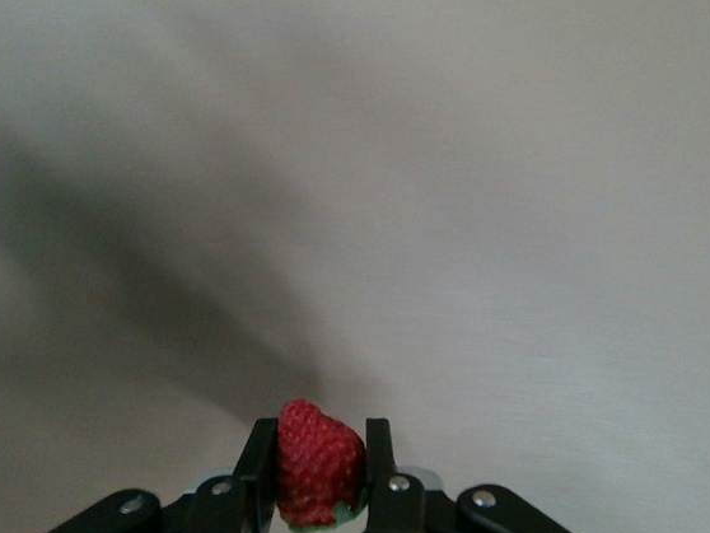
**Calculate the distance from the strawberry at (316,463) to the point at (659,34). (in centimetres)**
21.3 centimetres

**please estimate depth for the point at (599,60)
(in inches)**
7.9 inches

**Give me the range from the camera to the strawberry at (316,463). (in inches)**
5.4 inches

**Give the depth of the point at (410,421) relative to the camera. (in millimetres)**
196 millimetres

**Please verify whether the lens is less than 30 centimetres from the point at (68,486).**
yes

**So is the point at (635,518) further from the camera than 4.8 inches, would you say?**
yes

